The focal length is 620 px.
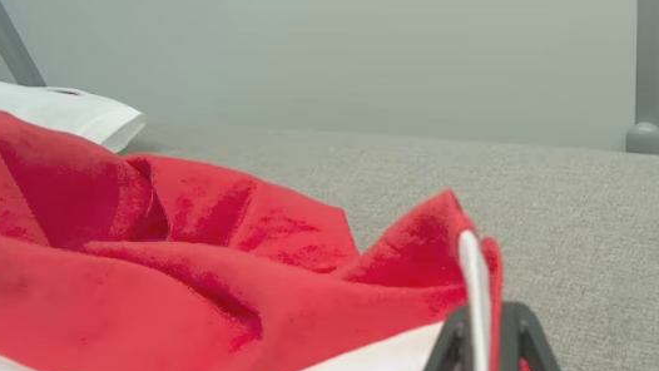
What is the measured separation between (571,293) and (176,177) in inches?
6.60

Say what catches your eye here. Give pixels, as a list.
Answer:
- white-trimmed hem (479, 325)

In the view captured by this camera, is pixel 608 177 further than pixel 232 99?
No

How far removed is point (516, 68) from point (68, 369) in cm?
59.8

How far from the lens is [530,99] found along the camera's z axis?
0.67 meters

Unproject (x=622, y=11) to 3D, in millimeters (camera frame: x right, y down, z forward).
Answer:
(281, -171, 576)

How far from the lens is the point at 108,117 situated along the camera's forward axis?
49.4cm

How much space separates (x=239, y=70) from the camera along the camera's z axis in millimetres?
884

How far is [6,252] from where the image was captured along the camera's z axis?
180 mm

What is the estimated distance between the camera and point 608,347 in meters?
0.21

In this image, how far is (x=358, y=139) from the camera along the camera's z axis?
45.1 cm

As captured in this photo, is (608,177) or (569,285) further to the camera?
(608,177)

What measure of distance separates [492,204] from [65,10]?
0.86 m

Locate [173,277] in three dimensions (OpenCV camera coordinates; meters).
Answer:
(-0.039, 0.024, 0.168)

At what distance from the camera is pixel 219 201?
0.26 metres

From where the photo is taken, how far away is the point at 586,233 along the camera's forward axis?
279 millimetres

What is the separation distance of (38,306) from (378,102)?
645 mm

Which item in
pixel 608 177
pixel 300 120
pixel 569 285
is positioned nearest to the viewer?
pixel 569 285
